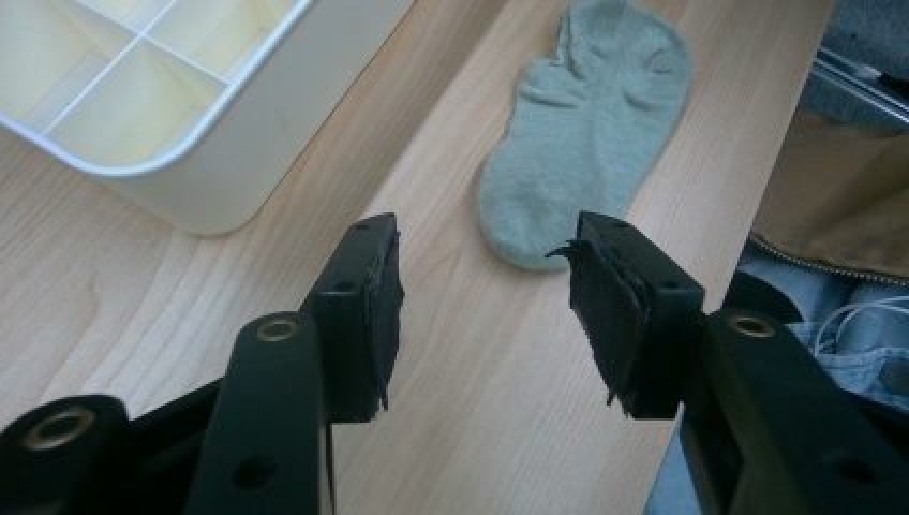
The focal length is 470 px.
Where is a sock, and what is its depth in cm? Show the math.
Location: (601, 95)
Opposite edges: (515, 101), (645, 173)
Apparent span = √((645 − 515)² + (173 − 101)²) = 149 px
True span ≈ 7.7 cm
Depth = focal length × true span / apparent span = 470 × 7.7 / 149 = 24.3 cm
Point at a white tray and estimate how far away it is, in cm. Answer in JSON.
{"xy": [174, 93], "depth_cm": 21.3}
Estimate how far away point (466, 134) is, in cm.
24.1
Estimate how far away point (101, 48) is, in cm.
22.0
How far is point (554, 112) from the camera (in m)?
0.237
